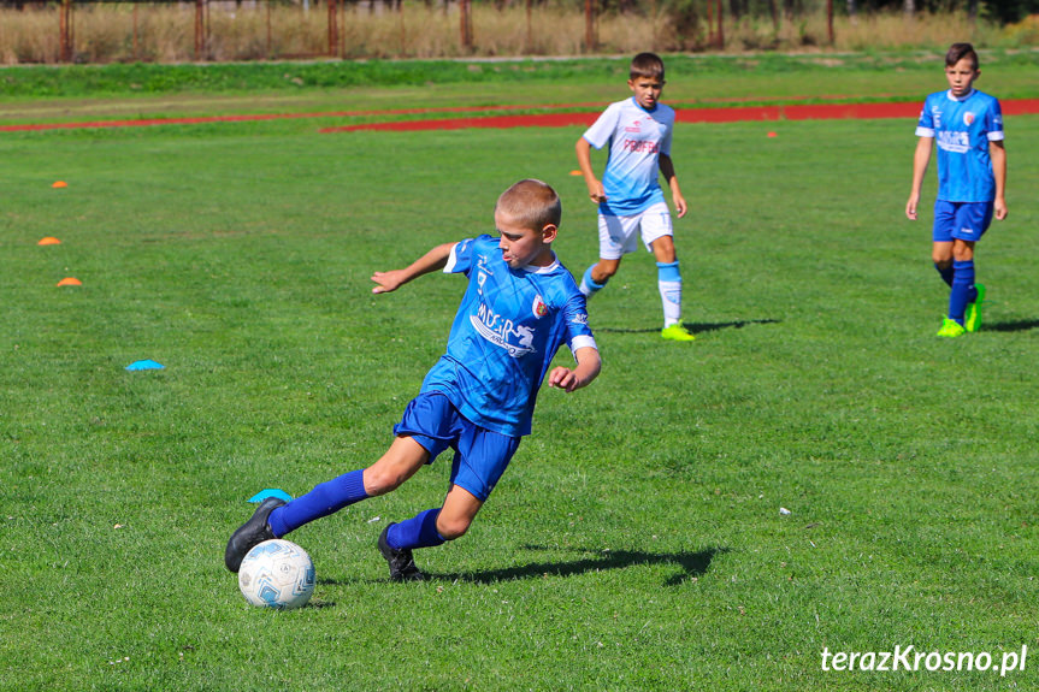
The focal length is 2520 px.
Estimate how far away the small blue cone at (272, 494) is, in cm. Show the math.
Opposite edges: (248, 499), (293, 498)
True size ≈ 23.9 cm
Size in the image = √((293 − 248)² + (499 − 498)²) = 45 px
Depth = focal length × true size / size in the image = 2520 × 23.9 / 45 = 1338.4 cm
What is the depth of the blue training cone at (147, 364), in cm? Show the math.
Opposite edges: (125, 368), (164, 366)
True size ≈ 30.1 cm
Size in the image = √((164 − 125)² + (368 − 366)²) = 39 px
Depth = focal length × true size / size in the image = 2520 × 30.1 / 39 = 1944.9 cm
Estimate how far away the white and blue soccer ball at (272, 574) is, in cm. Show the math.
Opposite edges: (237, 574), (315, 574)
True size ≈ 32.1 cm
Size in the image = 315 − 237 = 78 px
Depth = focal length × true size / size in the image = 2520 × 32.1 / 78 = 1037.1 cm
